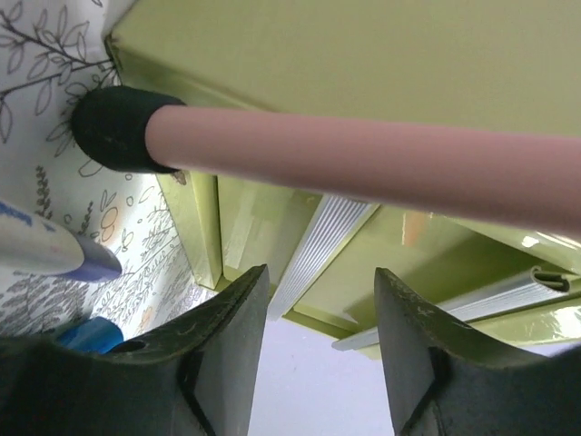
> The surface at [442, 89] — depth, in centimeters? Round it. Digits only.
9
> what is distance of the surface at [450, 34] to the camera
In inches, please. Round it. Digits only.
4
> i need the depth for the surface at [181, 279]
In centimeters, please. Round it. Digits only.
27
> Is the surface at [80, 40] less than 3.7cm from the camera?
No.
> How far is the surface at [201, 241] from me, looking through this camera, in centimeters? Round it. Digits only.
21
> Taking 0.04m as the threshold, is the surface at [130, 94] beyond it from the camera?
Yes.
